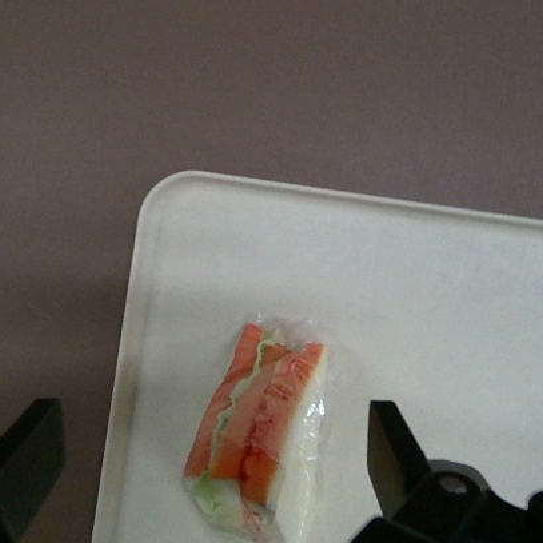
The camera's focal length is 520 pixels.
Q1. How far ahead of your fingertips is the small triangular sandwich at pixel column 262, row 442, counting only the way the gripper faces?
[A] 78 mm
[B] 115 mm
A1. A

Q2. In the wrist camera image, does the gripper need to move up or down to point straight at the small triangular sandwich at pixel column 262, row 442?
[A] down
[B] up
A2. A

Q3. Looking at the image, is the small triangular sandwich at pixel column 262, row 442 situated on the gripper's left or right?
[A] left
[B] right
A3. B

